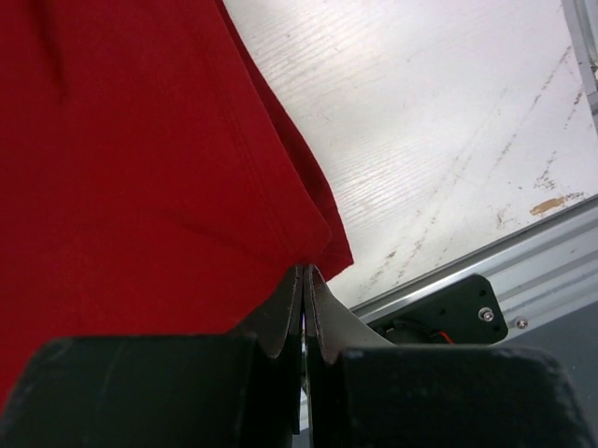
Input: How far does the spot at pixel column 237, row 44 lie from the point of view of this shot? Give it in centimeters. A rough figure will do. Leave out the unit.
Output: 28
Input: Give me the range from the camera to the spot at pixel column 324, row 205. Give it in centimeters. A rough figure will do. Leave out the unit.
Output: 31
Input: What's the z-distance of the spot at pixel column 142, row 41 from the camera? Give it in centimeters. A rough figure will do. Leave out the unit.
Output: 27
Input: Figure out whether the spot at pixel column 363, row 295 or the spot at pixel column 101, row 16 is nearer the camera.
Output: spot at pixel column 101, row 16
